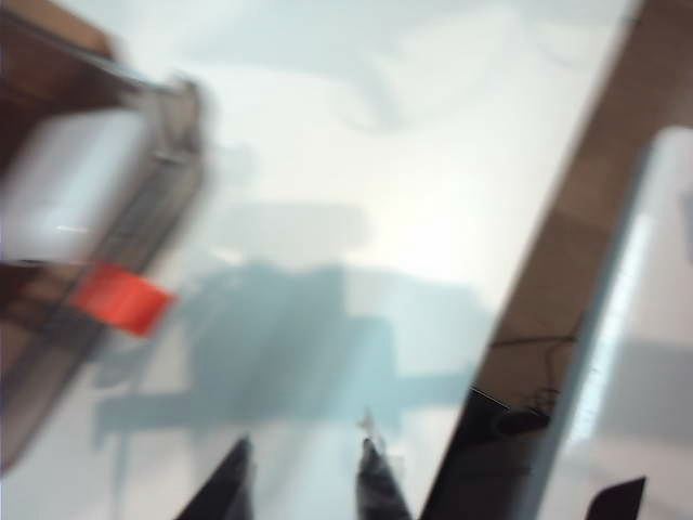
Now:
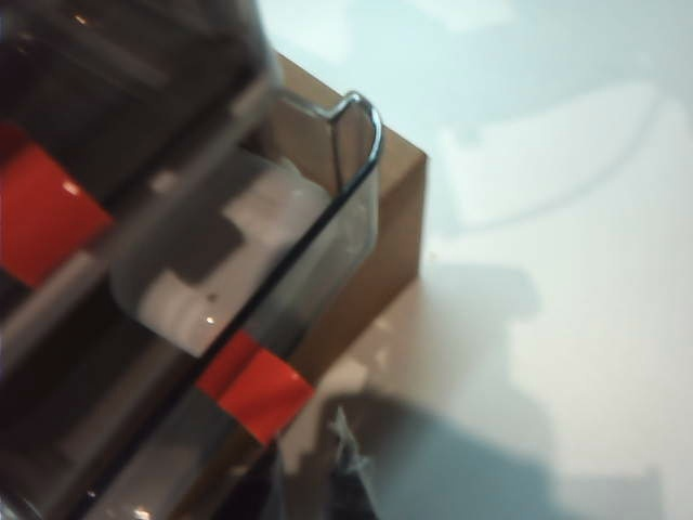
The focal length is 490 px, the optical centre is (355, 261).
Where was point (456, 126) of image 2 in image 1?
[187, 20]
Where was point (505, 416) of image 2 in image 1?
[240, 247]
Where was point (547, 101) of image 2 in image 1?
out of view
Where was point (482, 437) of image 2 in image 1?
[224, 264]
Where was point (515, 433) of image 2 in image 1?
[249, 257]
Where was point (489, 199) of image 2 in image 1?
[221, 84]
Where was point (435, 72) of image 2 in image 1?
out of view
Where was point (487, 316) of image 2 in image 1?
[224, 177]
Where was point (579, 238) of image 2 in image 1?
[293, 111]
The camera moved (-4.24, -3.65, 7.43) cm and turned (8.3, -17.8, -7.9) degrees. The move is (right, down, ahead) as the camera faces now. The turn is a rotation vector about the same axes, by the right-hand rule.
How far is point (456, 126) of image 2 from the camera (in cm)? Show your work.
In image 1: (187, 20)
Lens distortion: small
Corrected for the turn = (187, 20) rotated by (-8.3, 17.8, 7.9) degrees = (376, 103)
Shift in x = 376 - 456 = -80 px
Pixels from centre = 376 - 355 = 21 px
Depth = (focal length × move right - pixels from centre × move ahead) / shift = (490 × (-4.24) - 21 × 7.43) / (-80) = (-2077.6 - 156.03) / (-80) = -2233.63 / (-80) = 27.9 cm
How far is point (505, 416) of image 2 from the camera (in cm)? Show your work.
In image 1: (240, 247)
Lens distortion: small
Corrected for the turn = (240, 247) rotated by (-8.3, 17.8, 7.9) degrees = (392, 313)
Shift in x = 392 - 505 = -113 px
Pixels from centre = 392 - 355 = 37 px
Depth = (focal length × move right - pixels from centre × move ahead) / shift = (490 × (-4.24) - 37 × 7.43) / (-113) = (-2077.6 - 274.91) / (-113) = -2352.51 / (-113) = 20.8 cm
